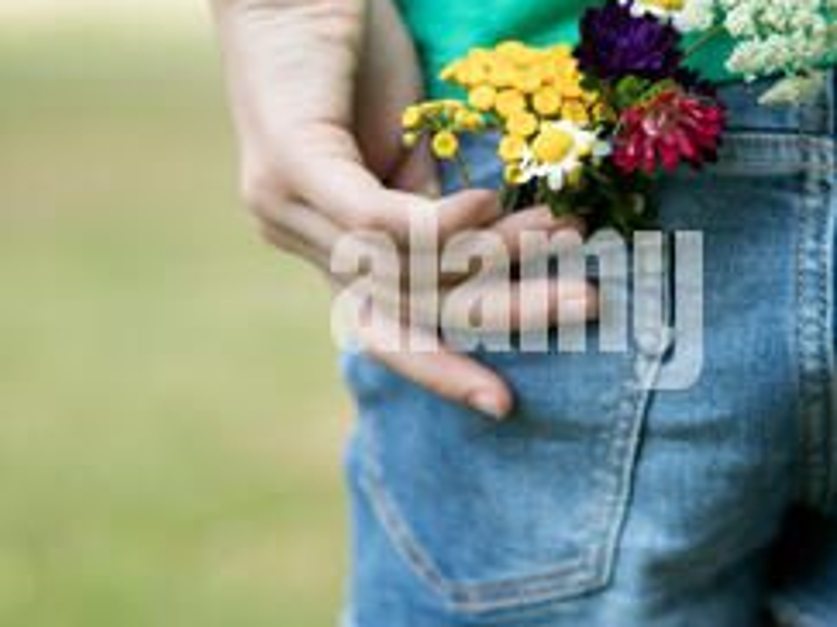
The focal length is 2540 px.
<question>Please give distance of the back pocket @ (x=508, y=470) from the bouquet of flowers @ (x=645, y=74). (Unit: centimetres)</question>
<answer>16</answer>
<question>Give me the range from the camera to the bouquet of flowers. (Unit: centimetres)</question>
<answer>88</answer>
